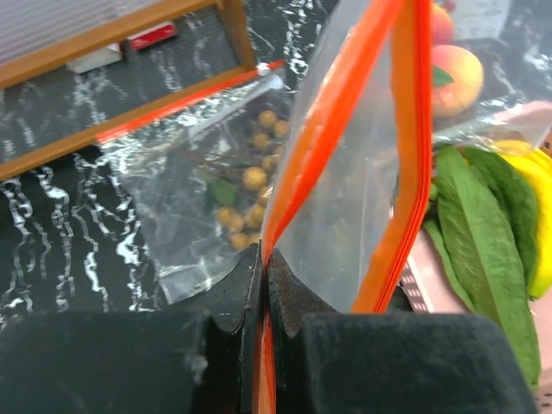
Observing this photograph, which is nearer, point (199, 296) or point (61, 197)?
point (199, 296)

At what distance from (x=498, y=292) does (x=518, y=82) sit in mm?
295

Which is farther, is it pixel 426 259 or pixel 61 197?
pixel 61 197

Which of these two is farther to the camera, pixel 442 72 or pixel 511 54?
pixel 511 54

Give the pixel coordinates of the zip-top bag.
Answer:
(362, 190)

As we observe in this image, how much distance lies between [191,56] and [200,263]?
30.9 centimetres

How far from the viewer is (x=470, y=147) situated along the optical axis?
36.2cm

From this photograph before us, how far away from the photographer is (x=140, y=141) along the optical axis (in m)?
0.45

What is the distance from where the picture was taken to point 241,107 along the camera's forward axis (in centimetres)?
41.7

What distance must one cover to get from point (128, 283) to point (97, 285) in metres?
0.04

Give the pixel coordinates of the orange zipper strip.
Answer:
[414,129]

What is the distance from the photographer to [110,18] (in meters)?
0.35

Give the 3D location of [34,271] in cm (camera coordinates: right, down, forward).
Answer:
(-31.3, 8.2, 44.4)

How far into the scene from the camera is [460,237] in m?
0.36

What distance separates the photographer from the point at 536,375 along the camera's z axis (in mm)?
333

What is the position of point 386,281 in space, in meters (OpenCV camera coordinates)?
(0.044, 0.027, 0.127)

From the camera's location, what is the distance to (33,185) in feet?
1.56

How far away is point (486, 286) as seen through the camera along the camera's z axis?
34.3cm

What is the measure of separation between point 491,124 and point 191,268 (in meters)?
0.37
